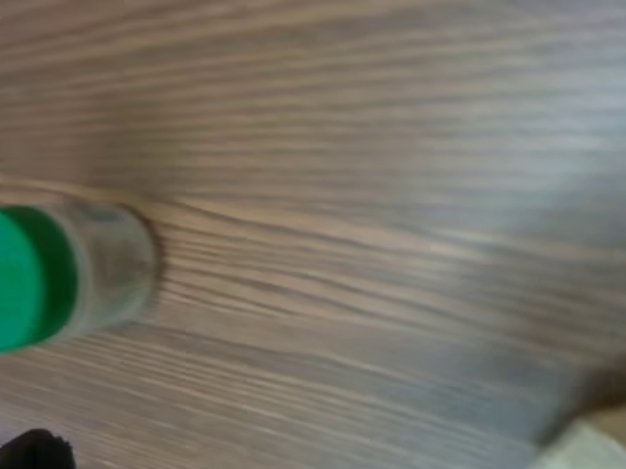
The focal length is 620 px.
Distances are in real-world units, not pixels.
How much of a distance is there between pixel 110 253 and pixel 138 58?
11.2 centimetres

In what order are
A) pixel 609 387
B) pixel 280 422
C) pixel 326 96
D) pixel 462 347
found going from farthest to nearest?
pixel 280 422
pixel 326 96
pixel 462 347
pixel 609 387

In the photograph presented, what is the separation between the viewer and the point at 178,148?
0.343 m

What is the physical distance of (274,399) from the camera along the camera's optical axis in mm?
327

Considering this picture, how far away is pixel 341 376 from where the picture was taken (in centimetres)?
31.1

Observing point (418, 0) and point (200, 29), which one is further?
point (200, 29)

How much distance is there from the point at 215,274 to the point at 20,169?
0.148 meters

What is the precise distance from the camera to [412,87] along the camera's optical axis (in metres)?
0.289

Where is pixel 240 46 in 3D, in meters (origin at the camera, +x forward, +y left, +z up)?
(0.324, 0.037, 0.097)

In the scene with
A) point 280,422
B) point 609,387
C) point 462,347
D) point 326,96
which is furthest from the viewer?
point 280,422

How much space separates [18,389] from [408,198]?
277mm

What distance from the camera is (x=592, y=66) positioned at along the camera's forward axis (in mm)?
256

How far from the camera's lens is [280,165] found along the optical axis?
318mm

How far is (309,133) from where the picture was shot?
31.1 centimetres

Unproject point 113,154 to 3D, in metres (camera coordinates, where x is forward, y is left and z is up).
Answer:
(0.360, 0.111, 0.045)

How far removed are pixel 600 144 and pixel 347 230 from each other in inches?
4.80

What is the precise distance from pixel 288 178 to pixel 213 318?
8.7 cm

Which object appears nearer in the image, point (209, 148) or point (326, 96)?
point (326, 96)

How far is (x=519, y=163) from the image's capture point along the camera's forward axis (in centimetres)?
27.0

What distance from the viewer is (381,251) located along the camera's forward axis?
29.9 cm

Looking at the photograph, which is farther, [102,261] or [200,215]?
[200,215]

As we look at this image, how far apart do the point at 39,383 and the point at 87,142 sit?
15.1cm

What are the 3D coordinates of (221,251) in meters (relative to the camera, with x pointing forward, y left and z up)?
(0.335, 0.048, -0.009)
